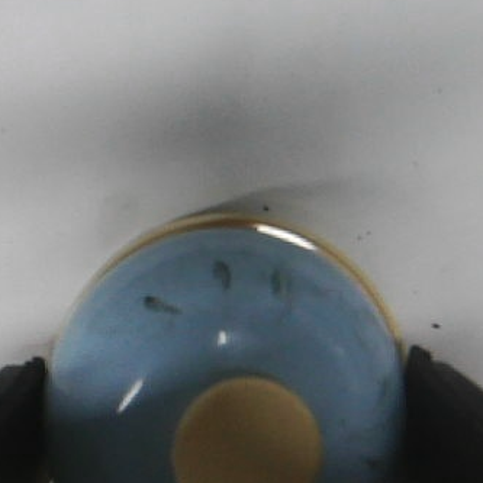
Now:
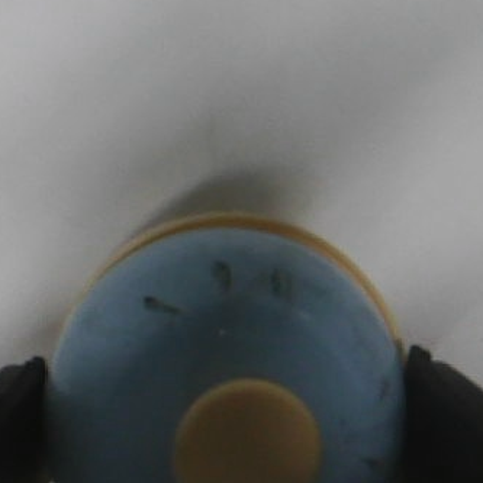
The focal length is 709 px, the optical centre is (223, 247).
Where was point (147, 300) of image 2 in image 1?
moved
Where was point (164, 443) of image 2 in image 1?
moved
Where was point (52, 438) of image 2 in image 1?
on the gripper
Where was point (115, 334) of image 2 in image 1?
moved
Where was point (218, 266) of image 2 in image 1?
moved
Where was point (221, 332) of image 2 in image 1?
moved
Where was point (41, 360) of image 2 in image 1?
on the gripper
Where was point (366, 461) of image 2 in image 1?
on the gripper
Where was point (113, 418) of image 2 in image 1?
moved
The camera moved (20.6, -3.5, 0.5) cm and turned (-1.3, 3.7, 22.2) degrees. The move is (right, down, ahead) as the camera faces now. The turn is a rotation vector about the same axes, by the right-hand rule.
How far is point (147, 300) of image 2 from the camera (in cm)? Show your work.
Same point in image 1: it moved, so can't triangulate
Depth ~ 9.9 cm
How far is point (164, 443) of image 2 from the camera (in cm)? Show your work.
Same point in image 1: it moved, so can't triangulate
Depth ~ 9.4 cm
